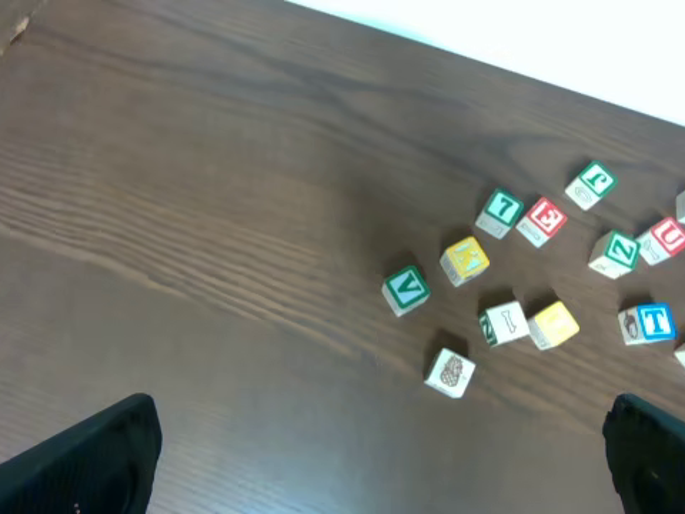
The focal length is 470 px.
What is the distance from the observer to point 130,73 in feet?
1.643

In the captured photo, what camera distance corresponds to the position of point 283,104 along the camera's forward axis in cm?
48.7

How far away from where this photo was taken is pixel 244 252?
43.6 cm

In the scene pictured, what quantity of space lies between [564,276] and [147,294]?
0.384m

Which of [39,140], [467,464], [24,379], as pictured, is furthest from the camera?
[39,140]

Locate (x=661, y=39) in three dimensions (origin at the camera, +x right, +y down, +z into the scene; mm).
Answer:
(298, -203, 406)

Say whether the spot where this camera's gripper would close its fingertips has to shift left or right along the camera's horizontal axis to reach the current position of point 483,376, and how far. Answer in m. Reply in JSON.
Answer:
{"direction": "right", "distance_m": 0.117}

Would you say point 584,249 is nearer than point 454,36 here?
Yes

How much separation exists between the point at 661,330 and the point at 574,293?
77 mm

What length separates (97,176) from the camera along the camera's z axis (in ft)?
1.517

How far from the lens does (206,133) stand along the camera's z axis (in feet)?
1.566

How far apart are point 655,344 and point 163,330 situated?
17.49 inches

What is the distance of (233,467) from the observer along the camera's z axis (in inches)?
14.89

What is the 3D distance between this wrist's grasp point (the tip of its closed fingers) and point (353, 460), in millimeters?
313

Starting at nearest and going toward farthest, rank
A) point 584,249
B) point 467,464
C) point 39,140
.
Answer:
1. point 467,464
2. point 584,249
3. point 39,140

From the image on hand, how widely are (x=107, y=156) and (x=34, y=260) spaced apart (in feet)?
0.383

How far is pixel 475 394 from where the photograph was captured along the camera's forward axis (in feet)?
1.289

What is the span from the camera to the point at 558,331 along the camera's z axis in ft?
1.246

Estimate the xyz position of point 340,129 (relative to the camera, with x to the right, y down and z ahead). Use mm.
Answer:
(-1, -131, 478)

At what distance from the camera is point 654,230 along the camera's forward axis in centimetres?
40.8

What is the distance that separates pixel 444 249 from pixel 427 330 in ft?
0.263

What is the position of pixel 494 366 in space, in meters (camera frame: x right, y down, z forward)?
(0.135, 0.097, 0.401)

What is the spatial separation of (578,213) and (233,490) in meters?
0.402

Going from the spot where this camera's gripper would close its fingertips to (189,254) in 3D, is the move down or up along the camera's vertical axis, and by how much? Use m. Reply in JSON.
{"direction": "up", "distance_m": 0.036}

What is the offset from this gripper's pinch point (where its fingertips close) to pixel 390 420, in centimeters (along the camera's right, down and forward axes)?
(3.4, 10.4, 29.3)

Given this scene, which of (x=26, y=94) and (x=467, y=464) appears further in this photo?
(x=26, y=94)

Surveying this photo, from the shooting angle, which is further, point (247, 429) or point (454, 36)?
point (454, 36)
